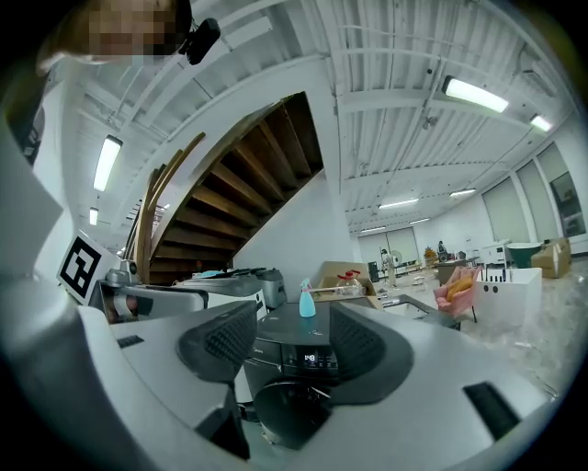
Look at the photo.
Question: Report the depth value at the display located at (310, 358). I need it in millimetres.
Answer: Maybe 368 millimetres.

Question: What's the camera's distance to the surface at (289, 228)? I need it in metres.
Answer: The camera is 2.094 metres from the surface at (289, 228).

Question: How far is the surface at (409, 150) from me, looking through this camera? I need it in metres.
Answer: Around 1.755 metres.

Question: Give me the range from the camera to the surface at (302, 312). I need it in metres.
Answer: It's roughly 0.673 metres from the lens.

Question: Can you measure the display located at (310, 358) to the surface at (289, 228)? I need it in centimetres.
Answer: ~179.7 centimetres

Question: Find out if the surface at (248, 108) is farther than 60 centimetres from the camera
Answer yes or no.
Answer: yes

